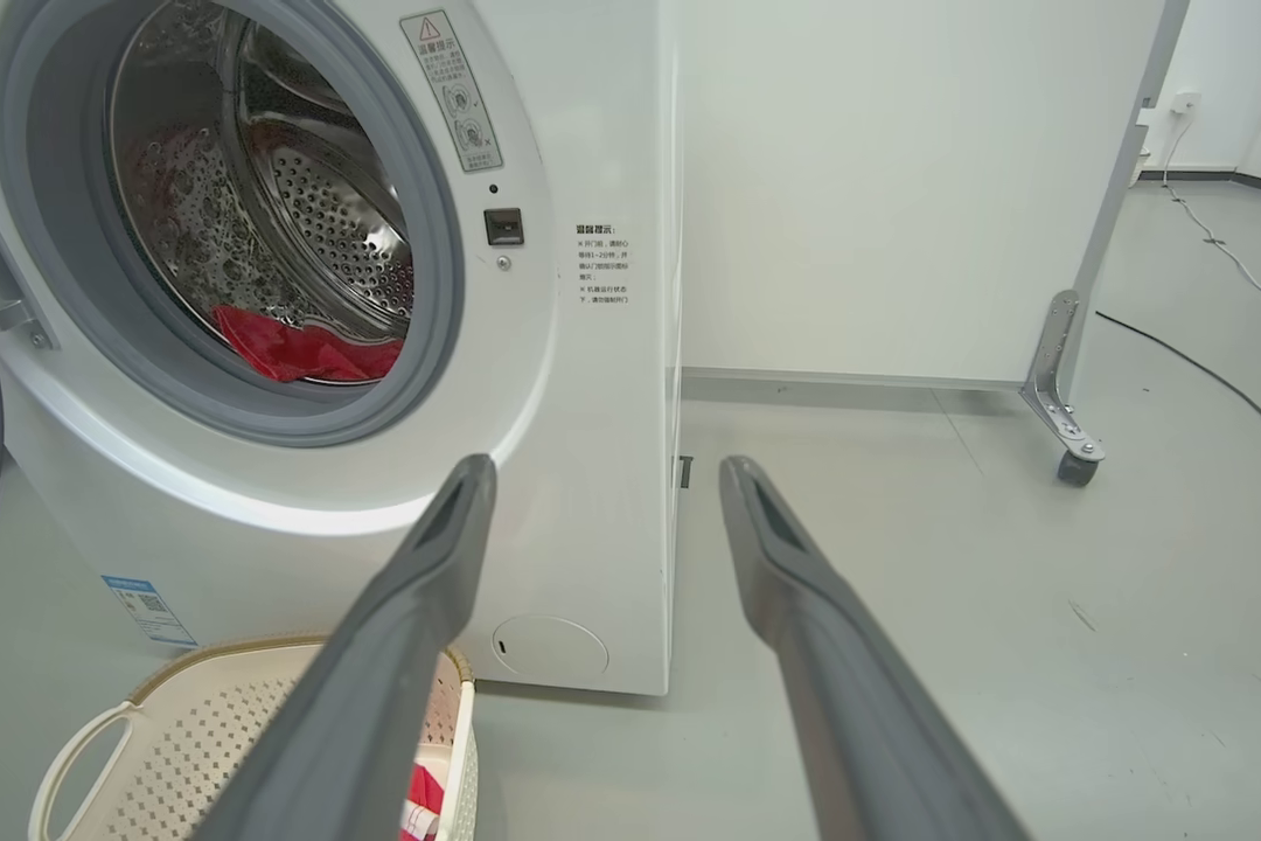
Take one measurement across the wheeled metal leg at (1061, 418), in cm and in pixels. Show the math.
Actual size ≈ 24.2 cm
Endpoints: (1045, 318), (1072, 484)
Size in pixels = sqrt((1072 - 1045)^2 + (484 - 318)^2) = 168 px
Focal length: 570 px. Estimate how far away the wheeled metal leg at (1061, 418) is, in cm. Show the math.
Distance = focal length * actual size / size in pixels = 570 * 24.2 / 168 = 82.1 cm
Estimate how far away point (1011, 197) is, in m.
0.725
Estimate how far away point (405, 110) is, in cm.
30.7
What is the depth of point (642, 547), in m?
0.428
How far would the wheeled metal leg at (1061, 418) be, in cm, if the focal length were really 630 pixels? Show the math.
Distance = focal length * actual size / size in pixels = 630 * 24.2 / 168 = 90.8 cm
